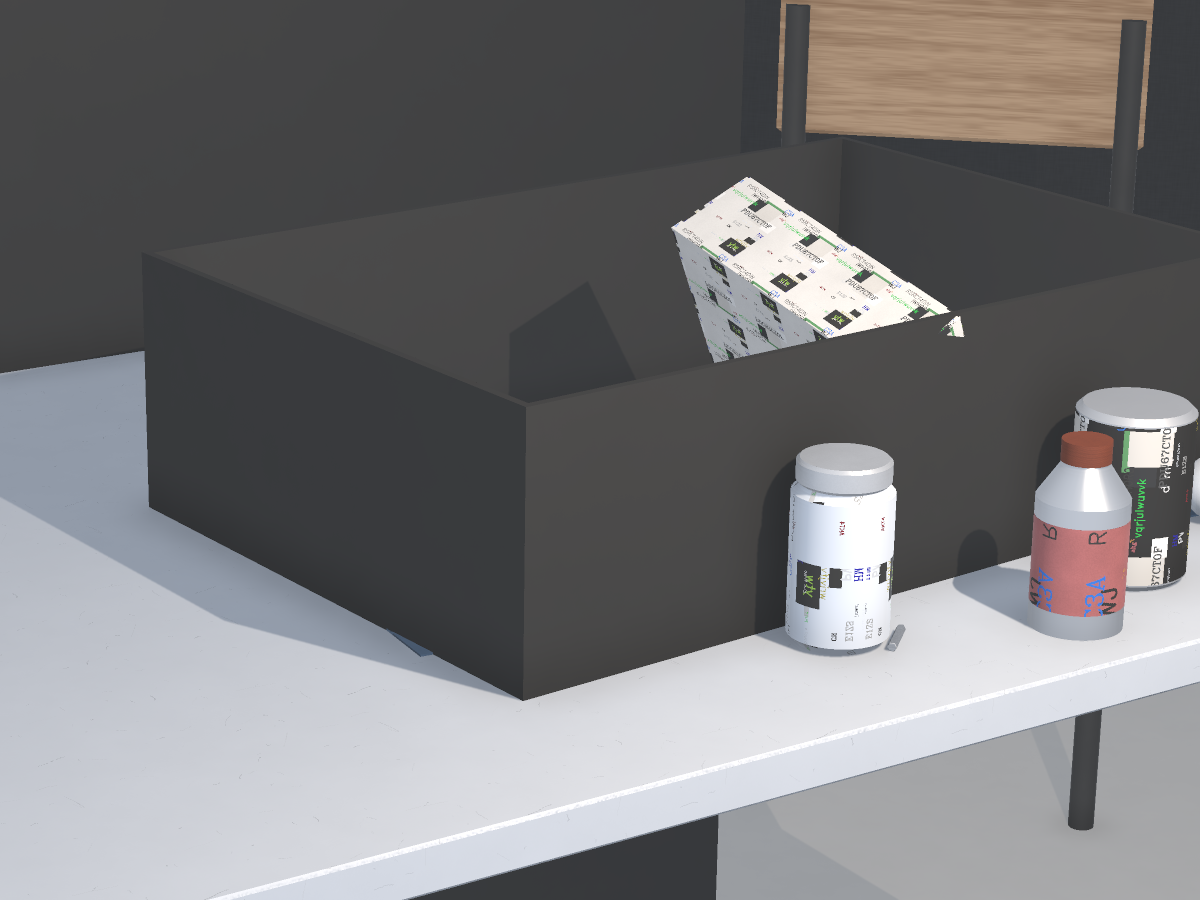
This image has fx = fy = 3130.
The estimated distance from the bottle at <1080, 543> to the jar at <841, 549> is 0.15 meters.
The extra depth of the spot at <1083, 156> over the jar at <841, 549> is 2.80 meters.
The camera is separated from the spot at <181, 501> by 1.99 meters.
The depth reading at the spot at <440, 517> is 1.76 meters.
